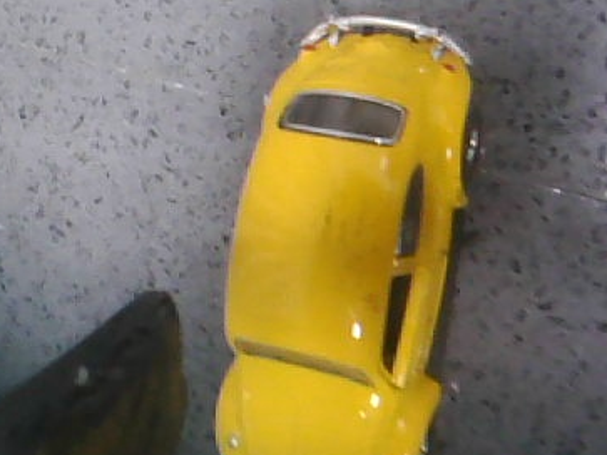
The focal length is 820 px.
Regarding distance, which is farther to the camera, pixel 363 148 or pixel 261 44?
pixel 261 44

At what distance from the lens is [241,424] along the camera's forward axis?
0.186 meters

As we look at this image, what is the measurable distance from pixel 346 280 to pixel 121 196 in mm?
88

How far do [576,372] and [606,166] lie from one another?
1.84 inches

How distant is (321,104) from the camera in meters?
0.172

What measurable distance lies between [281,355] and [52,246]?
0.091 m

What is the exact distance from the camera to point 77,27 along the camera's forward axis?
0.230 meters

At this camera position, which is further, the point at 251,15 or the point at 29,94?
the point at 29,94

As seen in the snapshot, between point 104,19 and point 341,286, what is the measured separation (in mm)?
111

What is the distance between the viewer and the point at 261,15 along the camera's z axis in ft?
0.686

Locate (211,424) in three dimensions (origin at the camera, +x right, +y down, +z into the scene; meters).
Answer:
(-0.023, 0.050, 0.220)

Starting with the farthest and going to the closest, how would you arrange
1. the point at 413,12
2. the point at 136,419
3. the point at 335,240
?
the point at 413,12, the point at 335,240, the point at 136,419

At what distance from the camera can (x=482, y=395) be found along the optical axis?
19.3 cm

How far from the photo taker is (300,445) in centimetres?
17.9

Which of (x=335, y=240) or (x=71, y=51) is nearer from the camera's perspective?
(x=335, y=240)

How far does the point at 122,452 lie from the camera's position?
3.83 inches

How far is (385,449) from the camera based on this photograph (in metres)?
0.178

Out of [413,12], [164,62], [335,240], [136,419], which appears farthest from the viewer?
[164,62]

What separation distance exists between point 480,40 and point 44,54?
0.122 metres

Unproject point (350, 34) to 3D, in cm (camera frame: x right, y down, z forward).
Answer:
(1.1, -4.5, 18.9)

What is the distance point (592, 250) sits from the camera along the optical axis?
0.591 ft

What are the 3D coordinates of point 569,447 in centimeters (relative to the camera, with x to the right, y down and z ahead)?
(6.0, 4.9, 18.5)
